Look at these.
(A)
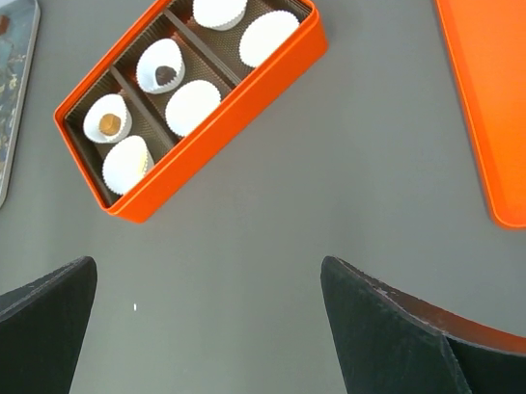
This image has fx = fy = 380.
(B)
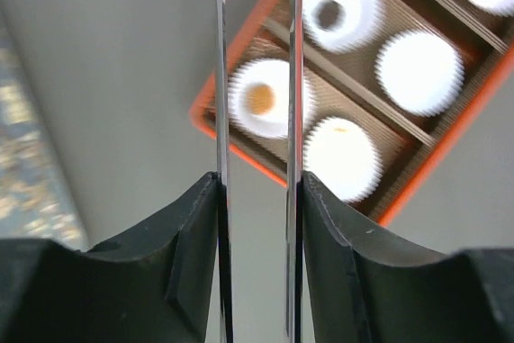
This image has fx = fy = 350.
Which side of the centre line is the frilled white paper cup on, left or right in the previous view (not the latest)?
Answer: Left.
